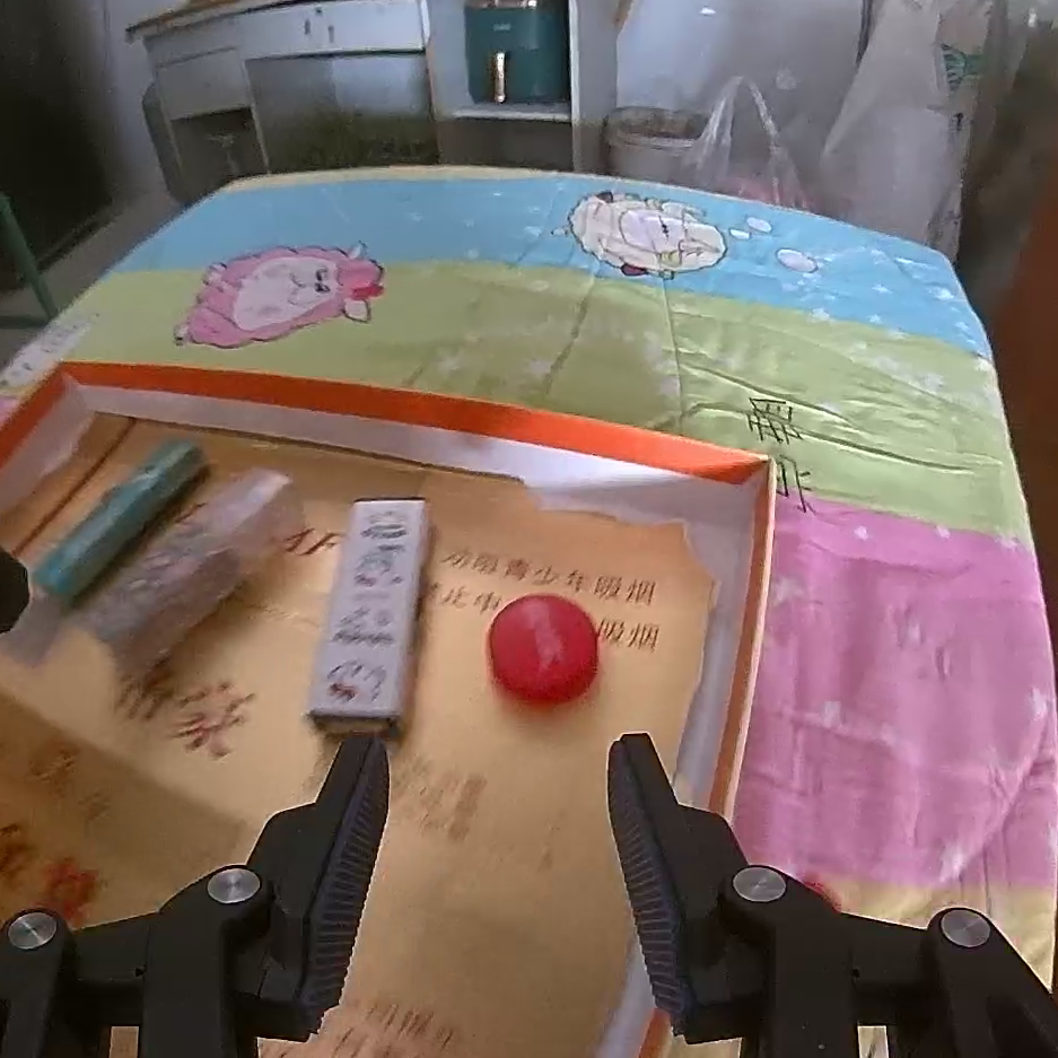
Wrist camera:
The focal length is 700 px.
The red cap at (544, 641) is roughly 2.9 centimeters across.
